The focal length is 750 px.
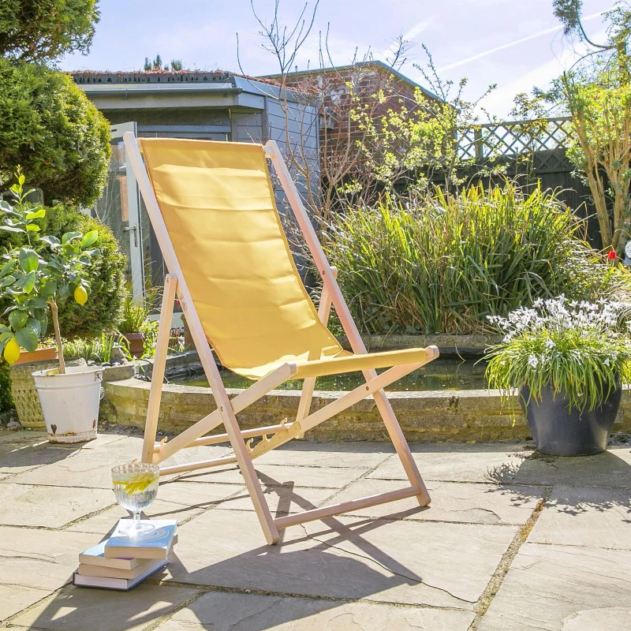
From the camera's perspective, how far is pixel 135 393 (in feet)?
13.2

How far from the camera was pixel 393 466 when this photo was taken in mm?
3096

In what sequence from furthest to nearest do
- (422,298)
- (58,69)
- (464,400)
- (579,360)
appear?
(422,298) > (58,69) > (464,400) > (579,360)

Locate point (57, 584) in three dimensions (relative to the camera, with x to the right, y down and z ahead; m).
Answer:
(-0.70, 0.73, 2.02)

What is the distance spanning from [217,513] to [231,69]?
27.1 ft

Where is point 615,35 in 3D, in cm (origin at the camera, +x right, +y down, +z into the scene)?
(433, -404, 1079)

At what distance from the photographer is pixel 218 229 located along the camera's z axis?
2.90 m

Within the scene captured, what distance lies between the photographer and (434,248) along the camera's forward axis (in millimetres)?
5402

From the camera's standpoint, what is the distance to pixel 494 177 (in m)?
9.80

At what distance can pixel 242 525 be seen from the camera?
8.07 ft

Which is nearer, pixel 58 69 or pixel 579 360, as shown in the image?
pixel 579 360

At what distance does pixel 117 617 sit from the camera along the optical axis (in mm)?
1814

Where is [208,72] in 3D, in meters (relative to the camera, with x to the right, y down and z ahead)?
(-1.33, -3.03, 9.33)

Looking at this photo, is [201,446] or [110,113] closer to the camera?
[201,446]

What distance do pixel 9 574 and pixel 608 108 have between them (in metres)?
8.67

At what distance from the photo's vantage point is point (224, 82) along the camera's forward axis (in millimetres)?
9078

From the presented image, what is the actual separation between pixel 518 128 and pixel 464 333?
17.4ft

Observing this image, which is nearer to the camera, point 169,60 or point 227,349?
point 227,349

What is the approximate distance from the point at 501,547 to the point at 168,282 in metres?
1.38

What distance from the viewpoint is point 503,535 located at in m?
2.23

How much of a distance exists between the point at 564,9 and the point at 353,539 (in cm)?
1185

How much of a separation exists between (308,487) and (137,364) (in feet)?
6.75

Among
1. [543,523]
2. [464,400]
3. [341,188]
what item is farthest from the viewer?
[341,188]
